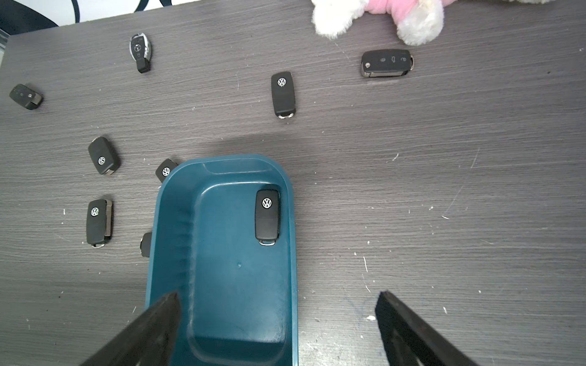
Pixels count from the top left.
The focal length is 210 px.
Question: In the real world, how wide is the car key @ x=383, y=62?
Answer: 37mm

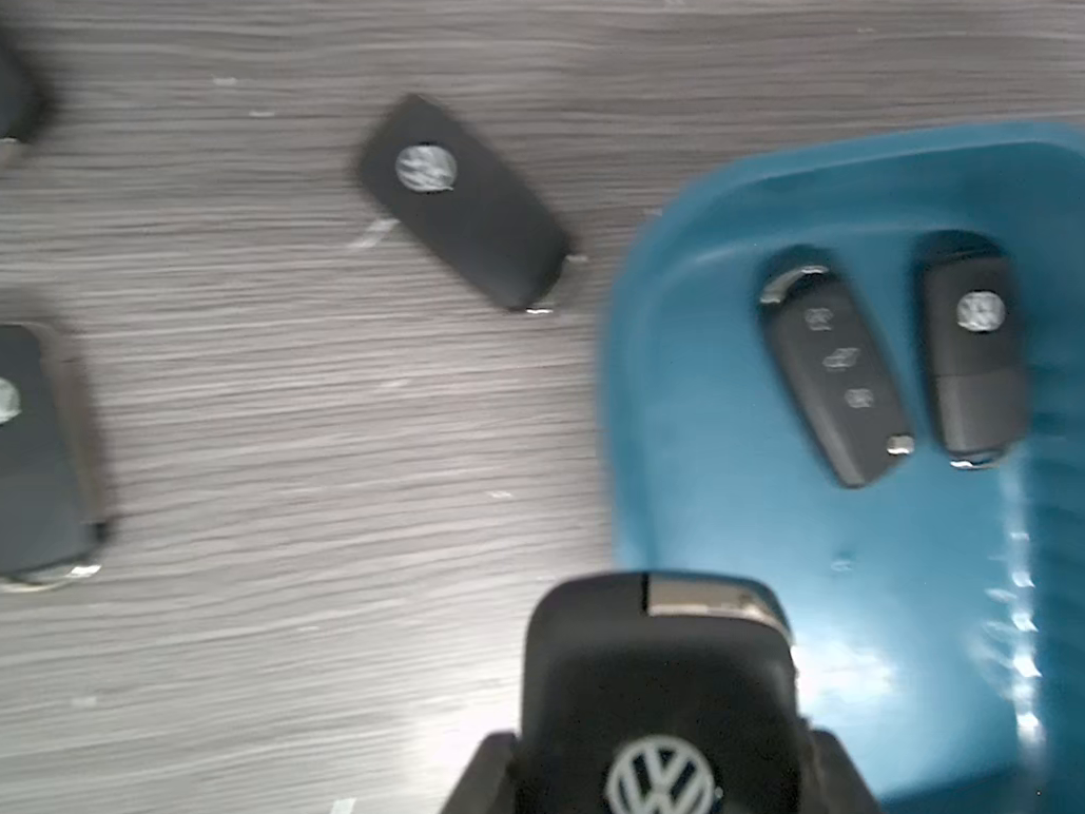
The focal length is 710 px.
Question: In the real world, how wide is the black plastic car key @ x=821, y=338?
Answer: 30mm

